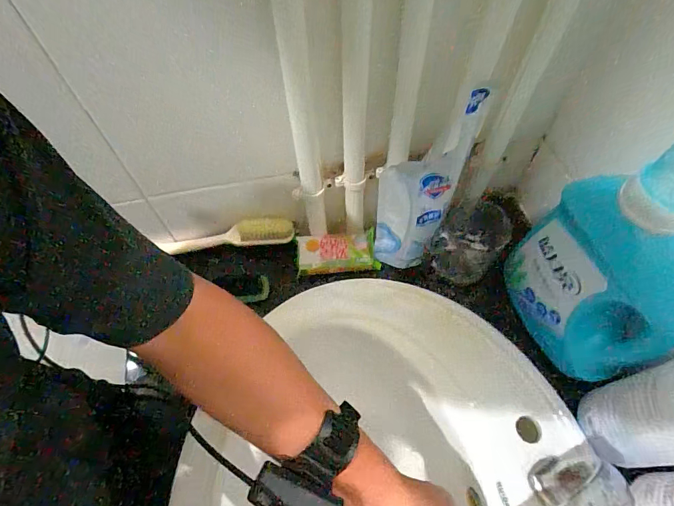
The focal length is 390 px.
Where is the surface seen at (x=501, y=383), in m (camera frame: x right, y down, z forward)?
(0.196, 0.156, 0.466)

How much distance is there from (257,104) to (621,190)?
1.160ft

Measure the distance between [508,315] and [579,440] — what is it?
0.485ft

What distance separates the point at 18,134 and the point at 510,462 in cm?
51.7

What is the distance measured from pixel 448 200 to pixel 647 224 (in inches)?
7.22

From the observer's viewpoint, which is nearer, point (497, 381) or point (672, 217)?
point (672, 217)

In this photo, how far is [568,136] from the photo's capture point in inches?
20.66

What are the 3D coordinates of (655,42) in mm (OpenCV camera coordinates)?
(345, -228, 424)

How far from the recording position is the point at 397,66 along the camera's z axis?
0.369 metres

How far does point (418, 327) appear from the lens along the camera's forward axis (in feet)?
1.636

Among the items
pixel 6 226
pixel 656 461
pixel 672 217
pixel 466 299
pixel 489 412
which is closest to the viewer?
pixel 6 226

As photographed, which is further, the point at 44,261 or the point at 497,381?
the point at 497,381

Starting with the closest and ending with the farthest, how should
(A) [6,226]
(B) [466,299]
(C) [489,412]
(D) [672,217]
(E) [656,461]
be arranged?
(A) [6,226] → (D) [672,217] → (E) [656,461] → (C) [489,412] → (B) [466,299]

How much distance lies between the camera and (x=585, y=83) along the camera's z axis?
463 mm

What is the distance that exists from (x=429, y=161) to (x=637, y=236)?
199 millimetres

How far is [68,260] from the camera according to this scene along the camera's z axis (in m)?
0.277

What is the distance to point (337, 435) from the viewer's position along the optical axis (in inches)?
12.89

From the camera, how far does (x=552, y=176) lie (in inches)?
22.66

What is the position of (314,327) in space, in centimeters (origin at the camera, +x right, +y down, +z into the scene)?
(-3.0, 9.6, 50.7)

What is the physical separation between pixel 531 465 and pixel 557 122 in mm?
413

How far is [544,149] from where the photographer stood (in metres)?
0.537

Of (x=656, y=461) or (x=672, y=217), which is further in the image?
(x=656, y=461)

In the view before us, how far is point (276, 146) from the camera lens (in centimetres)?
46.4
